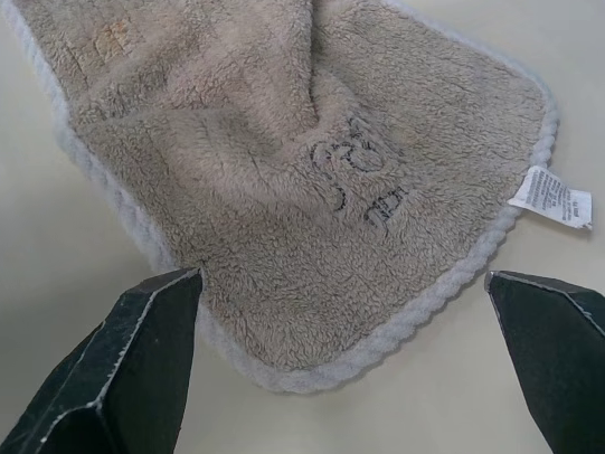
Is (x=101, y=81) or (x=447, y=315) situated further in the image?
(x=101, y=81)

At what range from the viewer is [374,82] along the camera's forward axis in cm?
20.3

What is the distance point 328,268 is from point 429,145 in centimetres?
7.2

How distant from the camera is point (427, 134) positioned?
189 millimetres

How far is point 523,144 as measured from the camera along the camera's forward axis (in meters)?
0.19

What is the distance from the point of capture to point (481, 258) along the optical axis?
165mm

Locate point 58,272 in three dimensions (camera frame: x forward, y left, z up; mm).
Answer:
(169, 93, -17)

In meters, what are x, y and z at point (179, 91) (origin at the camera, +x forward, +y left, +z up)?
(0.203, 0.056, 0.062)

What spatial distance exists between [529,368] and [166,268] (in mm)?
121

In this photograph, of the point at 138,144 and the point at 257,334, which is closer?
the point at 257,334

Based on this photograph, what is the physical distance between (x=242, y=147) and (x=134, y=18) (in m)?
0.11

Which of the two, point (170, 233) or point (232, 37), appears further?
point (232, 37)

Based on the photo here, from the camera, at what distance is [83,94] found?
8.10 inches

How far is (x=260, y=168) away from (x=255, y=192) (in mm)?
11

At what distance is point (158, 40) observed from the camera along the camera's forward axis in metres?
0.22

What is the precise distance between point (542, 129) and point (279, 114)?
0.12 metres

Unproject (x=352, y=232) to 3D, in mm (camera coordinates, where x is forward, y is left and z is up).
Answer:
(165, -19, -2)

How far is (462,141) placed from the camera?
0.19 meters

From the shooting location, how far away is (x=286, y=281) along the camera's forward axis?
157 mm

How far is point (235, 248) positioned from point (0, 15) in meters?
0.19

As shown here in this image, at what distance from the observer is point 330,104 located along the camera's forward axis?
7.66 inches
